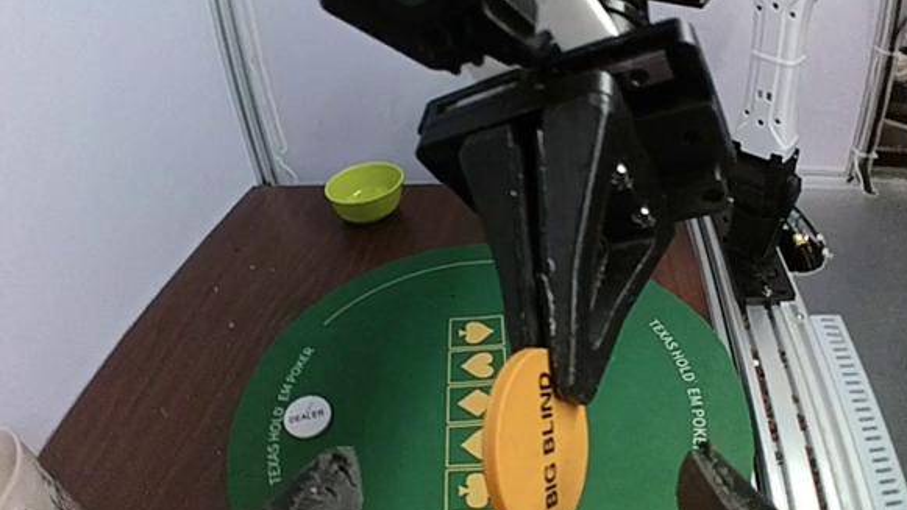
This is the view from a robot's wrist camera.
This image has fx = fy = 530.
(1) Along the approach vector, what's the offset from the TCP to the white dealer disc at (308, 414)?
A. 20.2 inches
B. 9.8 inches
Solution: B.
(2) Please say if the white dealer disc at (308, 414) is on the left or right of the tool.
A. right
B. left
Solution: B.
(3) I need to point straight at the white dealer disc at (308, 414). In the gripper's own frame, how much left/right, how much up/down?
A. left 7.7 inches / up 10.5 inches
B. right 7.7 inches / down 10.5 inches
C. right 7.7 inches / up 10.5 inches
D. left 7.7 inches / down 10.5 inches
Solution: D.
